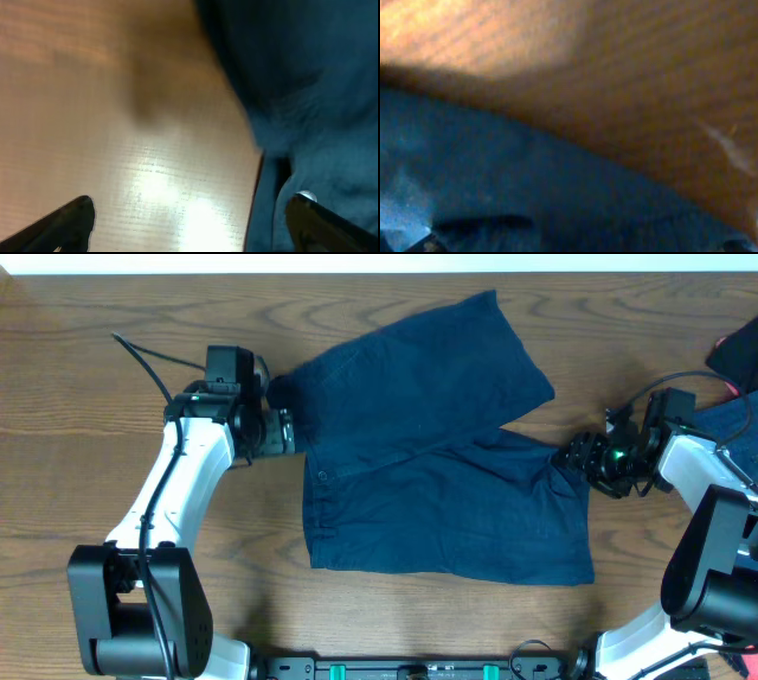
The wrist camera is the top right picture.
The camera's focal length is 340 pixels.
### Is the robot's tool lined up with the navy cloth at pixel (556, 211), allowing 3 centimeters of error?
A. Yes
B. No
A

